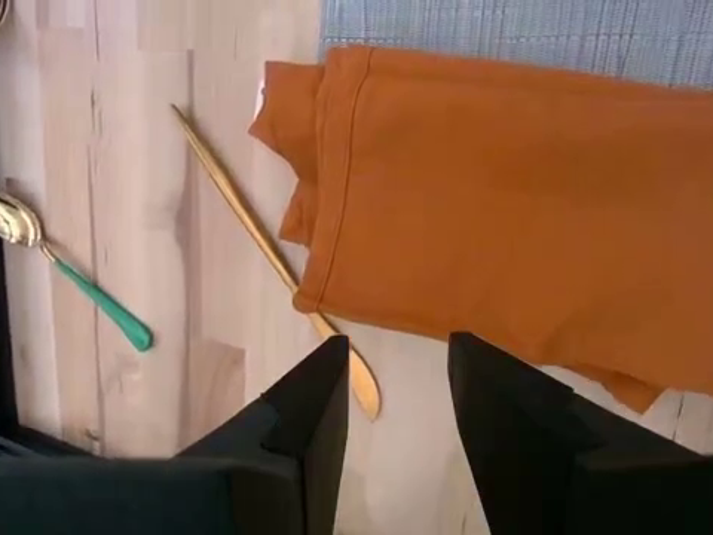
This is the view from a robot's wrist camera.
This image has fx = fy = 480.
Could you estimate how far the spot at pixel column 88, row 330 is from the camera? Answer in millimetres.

about 354 mm

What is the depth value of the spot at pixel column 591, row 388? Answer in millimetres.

about 228 mm

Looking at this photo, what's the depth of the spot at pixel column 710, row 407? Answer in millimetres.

about 212 mm

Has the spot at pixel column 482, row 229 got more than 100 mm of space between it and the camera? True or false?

true

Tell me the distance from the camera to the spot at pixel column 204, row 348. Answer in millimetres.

about 315 mm

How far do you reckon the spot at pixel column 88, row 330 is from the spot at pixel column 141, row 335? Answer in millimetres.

about 56 mm

